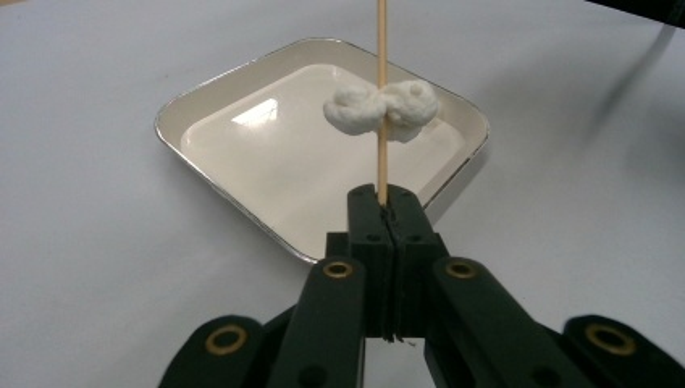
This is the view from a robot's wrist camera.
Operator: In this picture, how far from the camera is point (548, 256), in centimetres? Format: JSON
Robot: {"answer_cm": 17}
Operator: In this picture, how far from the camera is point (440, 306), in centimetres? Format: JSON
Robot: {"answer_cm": 6}
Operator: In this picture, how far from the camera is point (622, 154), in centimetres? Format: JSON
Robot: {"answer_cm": 23}
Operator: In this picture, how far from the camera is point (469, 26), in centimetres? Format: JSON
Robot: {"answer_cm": 34}
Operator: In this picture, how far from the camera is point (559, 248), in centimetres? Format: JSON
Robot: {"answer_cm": 18}
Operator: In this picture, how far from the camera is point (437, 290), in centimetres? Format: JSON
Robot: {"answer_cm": 6}
